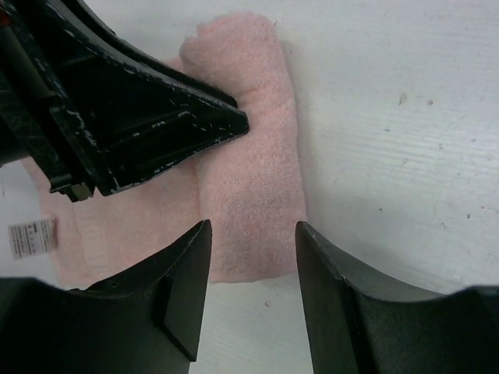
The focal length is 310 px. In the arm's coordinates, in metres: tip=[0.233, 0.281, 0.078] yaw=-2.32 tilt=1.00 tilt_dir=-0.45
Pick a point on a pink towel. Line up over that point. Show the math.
Pink towel: at (242, 185)
Spot straight below the gripper: (277, 225)
Offset right in the picture ≈ -0.019 m
Offset up in the picture ≈ 0.025 m
Picture right, in the arm's axes = (cos(yaw), sin(yaw)) = (cos(-2.32), sin(-2.32)) = (-0.681, -0.732)
Picture up, in the arm's axes = (-sin(yaw), cos(yaw)) = (0.732, -0.681)
Move = offset right · picture right + offset up · picture up = -0.019 · (-0.681, -0.732) + 0.025 · (0.732, -0.681) = (0.031, -0.003) m
New position = tip + move = (0.233, 0.281) + (0.031, -0.003) = (0.264, 0.278) m
Length of the move = √(0.031² + (-0.003)²) = 0.031 m
Lined up to begin with (within 0.02 m)? 0.031 ≥ 0.02, so no
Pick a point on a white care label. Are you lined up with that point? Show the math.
White care label: at (32, 238)
Spot straight below the gripper: (277, 225)
Offset right in the picture ≈ -0.243 m
Offset up in the picture ≈ -0.017 m
Picture right, in the arm's axes = (cos(yaw), sin(yaw)) = (cos(-2.32), sin(-2.32)) = (-0.681, -0.732)
Picture up, in the arm's axes = (-sin(yaw), cos(yaw)) = (0.732, -0.681)
Move = offset right · picture right + offset up · picture up = -0.243 · (-0.681, -0.732) + (-0.017) · (0.732, -0.681) = (0.153, 0.189) m
New position = tip + move = (0.233, 0.281) + (0.153, 0.189) = (0.386, 0.470) m
Length of the move = √(0.153² + 0.189²) = 0.243 m
Lined up (within 0.02 m)? 0.243 ≥ 0.02, so no
